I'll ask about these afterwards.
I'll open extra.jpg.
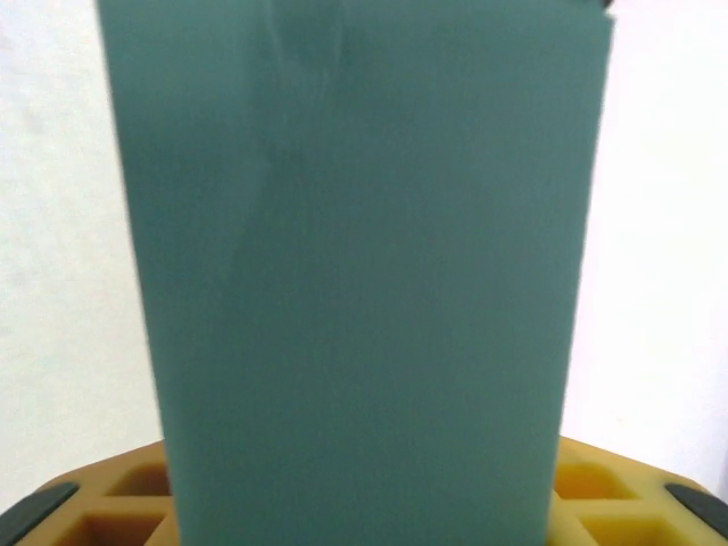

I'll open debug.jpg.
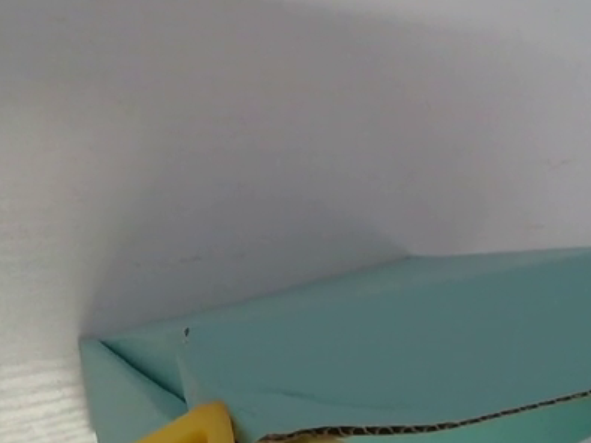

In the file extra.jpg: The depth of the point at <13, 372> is 117 millimetres.
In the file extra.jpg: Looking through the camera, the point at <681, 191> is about 270 millimetres away.
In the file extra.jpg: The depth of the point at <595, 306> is 257 millimetres.
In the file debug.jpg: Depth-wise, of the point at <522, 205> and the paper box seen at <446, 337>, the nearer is the paper box seen at <446, 337>.
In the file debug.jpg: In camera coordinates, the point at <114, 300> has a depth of 196 millimetres.
